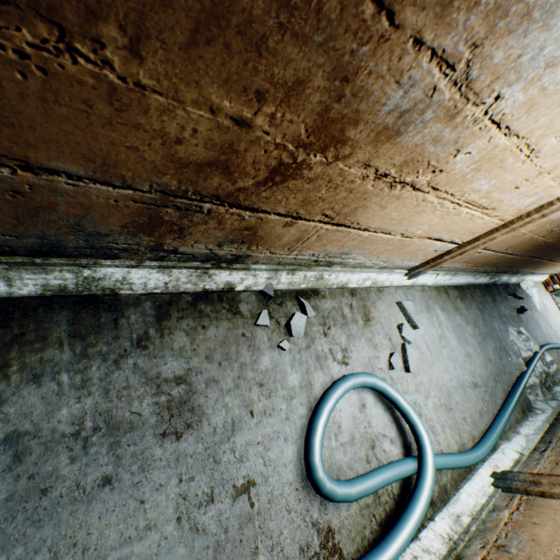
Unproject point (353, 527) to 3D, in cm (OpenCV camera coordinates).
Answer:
(37, 126, 142)

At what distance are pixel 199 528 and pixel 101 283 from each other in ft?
3.42

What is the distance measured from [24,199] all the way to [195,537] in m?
1.28

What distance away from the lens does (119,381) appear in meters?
1.12

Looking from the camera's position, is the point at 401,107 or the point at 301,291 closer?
the point at 401,107

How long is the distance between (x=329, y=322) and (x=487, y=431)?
1.81 m

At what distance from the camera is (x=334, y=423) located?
1.61 meters

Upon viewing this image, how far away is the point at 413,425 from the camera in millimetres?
1786

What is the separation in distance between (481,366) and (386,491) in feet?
6.52

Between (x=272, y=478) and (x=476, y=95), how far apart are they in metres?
1.64

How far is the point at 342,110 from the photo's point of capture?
734 mm

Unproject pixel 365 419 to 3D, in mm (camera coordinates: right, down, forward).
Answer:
(534, 874, 1754)

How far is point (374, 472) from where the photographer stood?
1545mm

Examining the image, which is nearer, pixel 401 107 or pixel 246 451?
pixel 401 107

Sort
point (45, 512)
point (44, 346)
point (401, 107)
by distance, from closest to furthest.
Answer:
point (401, 107) → point (45, 512) → point (44, 346)

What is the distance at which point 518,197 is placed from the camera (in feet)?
5.15

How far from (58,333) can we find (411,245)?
77.7 inches

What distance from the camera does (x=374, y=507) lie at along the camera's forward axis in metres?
1.54

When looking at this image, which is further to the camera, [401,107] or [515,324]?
[515,324]

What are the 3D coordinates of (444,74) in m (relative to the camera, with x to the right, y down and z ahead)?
(0.42, -0.52, 0.71)

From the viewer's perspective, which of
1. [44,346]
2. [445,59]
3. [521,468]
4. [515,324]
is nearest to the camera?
[445,59]

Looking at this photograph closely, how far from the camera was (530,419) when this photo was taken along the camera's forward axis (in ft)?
9.55

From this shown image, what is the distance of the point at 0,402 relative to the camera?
3.02 feet
